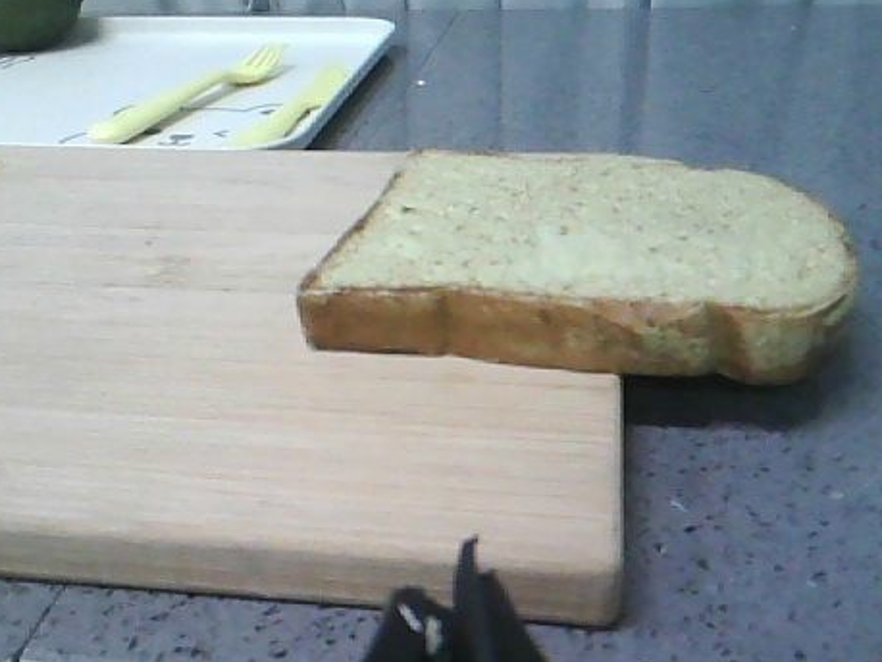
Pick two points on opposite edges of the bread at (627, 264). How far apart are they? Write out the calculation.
True size ≈ 13.8 cm
Edges: (338, 240), (853, 284)
Size in the image = √((853 - 338)² + (284 - 240)²) = 517 px
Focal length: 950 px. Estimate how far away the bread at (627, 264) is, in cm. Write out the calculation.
Depth = focal length × true size / size in the image = 950 × 13.8 / 517 = 25.4 cm
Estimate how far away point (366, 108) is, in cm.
50.2
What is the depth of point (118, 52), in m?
0.61
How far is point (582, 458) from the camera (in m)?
0.21
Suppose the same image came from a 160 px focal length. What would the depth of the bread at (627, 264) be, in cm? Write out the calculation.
Depth = focal length × true size / size in the image = 160 × 13.8 / 517 = 4.3 cm
